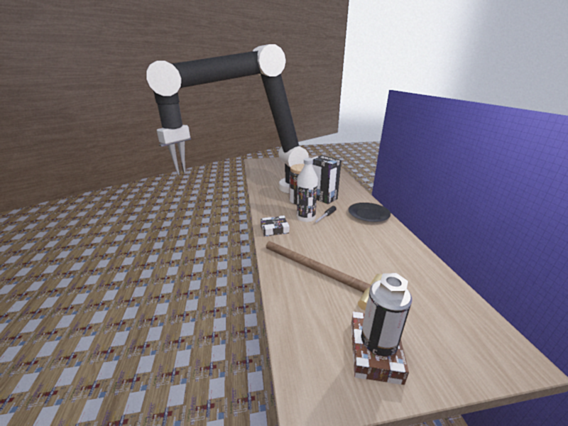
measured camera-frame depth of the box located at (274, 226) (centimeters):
88.0
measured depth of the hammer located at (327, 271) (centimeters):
69.7
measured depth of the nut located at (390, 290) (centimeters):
42.1
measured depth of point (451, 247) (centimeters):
119.0
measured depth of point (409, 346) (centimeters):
53.4
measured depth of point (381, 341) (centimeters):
45.4
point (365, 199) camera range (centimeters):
111.9
